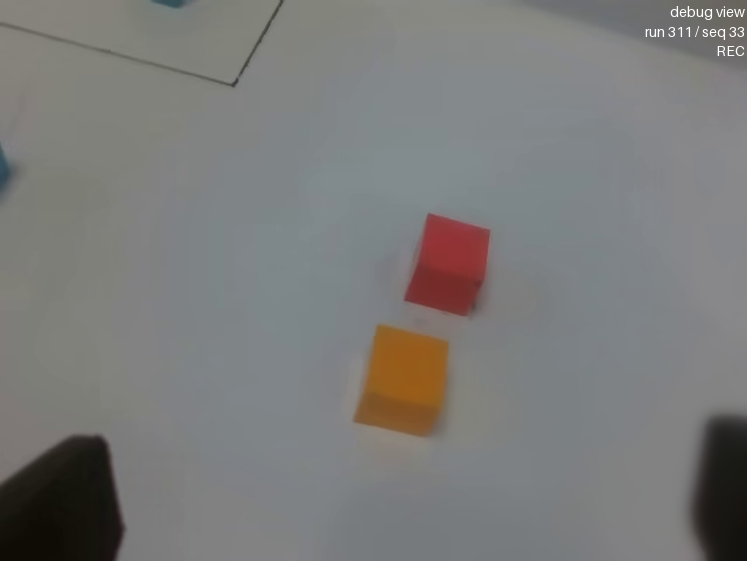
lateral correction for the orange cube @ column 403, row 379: Right.
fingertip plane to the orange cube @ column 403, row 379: 21.0cm.
